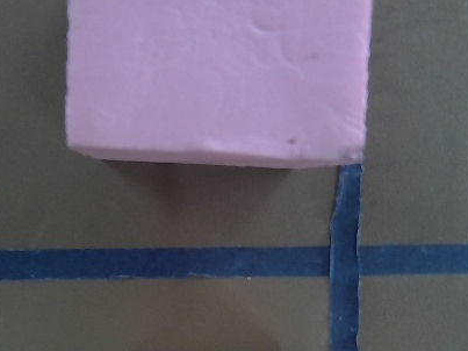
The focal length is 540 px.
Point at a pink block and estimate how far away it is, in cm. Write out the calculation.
Position in the image: (220, 44)
Opposite edges: (69, 44), (368, 52)
Size in the image = √((368 − 69)² + (52 − 44)²) = 299 px
Physical size ≈ 6.0 cm
Depth = focal length × physical size ÷ size in the image = 540 × 6.0 ÷ 299 = 10.8 cm
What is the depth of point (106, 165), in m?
0.166
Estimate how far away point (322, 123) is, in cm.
11.0
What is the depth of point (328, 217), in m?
0.170
